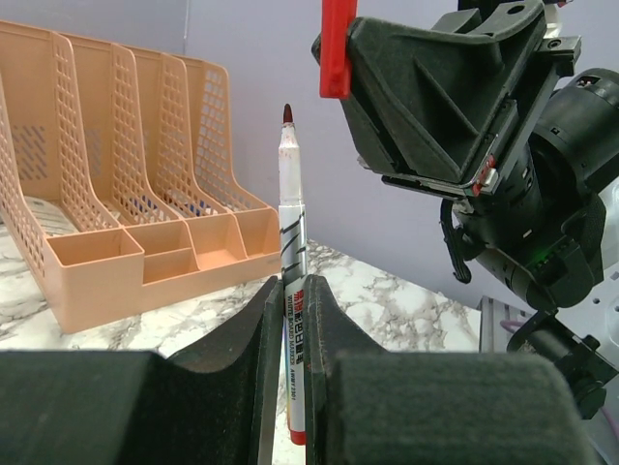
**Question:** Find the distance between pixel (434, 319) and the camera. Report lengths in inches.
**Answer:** approximately 24 inches

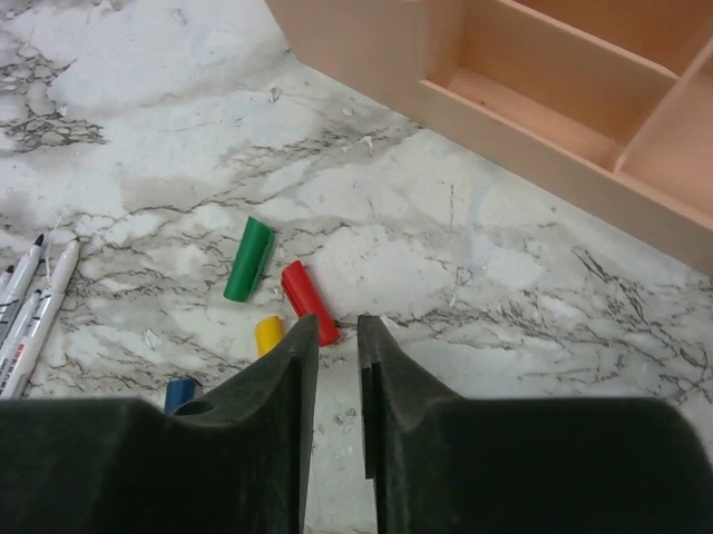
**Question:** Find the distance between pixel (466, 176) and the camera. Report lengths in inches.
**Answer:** approximately 8 inches

